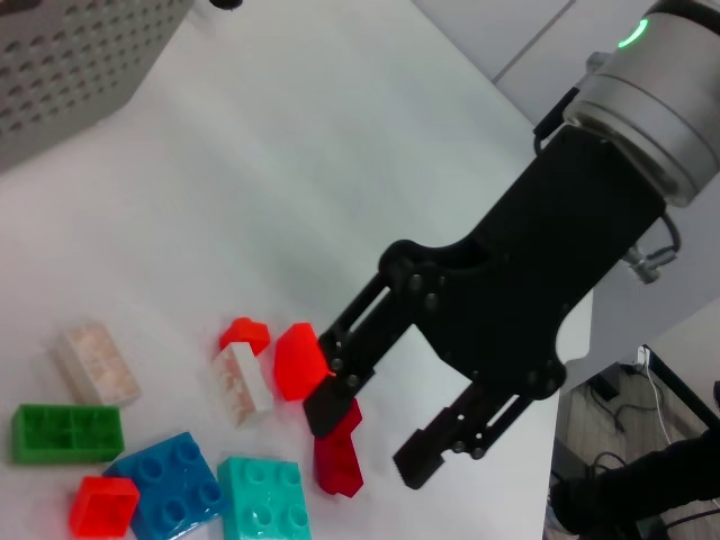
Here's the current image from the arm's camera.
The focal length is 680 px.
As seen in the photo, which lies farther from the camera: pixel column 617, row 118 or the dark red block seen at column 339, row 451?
That would be the dark red block seen at column 339, row 451.
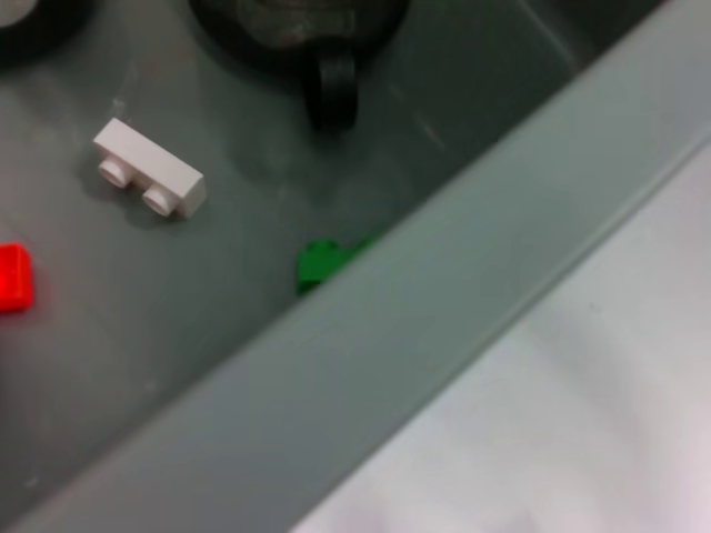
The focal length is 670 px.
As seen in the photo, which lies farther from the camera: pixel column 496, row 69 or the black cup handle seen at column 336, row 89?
That would be pixel column 496, row 69.
